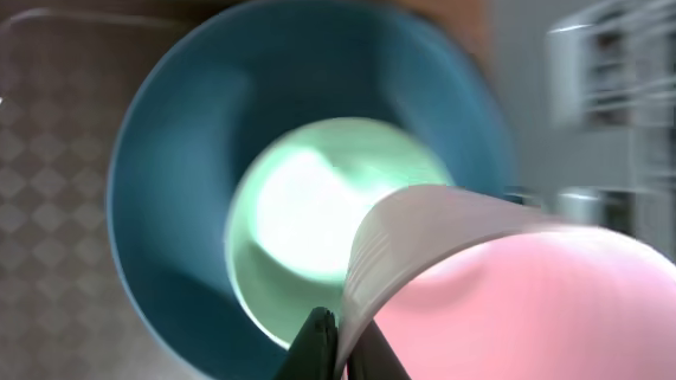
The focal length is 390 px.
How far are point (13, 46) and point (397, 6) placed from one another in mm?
214

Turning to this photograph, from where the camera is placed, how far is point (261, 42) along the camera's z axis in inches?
7.60

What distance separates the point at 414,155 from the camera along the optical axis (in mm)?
202

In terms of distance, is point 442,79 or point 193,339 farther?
point 442,79

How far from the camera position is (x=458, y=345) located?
12.5 cm

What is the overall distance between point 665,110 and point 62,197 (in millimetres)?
301

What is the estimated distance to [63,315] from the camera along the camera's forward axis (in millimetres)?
196

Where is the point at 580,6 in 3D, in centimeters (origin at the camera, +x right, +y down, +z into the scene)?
(13.2, -10.0, 20.9)

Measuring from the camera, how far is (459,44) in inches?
10.31

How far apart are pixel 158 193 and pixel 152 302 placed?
0.05m

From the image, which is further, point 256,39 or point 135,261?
point 256,39

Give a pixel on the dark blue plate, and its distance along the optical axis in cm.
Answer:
(173, 191), 19.6 cm

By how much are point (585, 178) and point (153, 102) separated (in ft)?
0.74

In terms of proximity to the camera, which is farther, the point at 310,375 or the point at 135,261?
the point at 135,261

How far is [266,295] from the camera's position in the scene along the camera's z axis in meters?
0.20

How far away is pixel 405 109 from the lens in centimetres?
23.8

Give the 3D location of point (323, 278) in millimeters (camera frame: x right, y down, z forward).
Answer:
(-9, 53, 231)

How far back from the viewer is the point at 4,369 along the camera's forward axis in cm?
18.9
